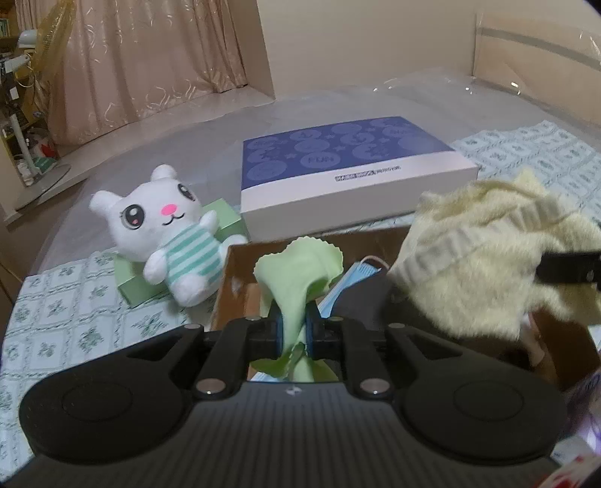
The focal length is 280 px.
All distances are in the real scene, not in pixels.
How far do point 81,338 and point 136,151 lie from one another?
2.470 feet

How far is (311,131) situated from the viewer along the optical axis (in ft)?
1.75

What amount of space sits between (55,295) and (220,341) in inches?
18.64

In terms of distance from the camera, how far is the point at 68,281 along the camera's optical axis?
1.218ft

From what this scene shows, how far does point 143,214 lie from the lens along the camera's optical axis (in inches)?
10.56

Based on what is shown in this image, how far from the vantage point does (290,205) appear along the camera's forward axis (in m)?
0.35

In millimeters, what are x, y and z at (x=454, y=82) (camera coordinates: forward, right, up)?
(1022, 769, 744)

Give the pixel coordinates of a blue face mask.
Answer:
(351, 282)

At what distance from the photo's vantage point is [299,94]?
1.00 metres

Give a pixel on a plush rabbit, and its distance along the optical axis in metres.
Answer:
(165,225), 0.278 metres

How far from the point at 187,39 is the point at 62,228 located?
4.703 feet

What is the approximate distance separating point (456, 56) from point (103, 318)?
1.81m

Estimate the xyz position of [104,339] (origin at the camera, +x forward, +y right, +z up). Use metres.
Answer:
(0.283, -0.242, -0.130)

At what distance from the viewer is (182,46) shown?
1.34 m

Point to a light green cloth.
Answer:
(300, 270)

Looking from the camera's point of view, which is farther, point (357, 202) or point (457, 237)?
point (357, 202)

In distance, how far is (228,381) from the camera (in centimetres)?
6.1

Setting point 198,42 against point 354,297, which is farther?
point 198,42

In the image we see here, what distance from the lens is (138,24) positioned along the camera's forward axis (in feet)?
3.72

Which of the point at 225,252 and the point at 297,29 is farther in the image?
the point at 297,29
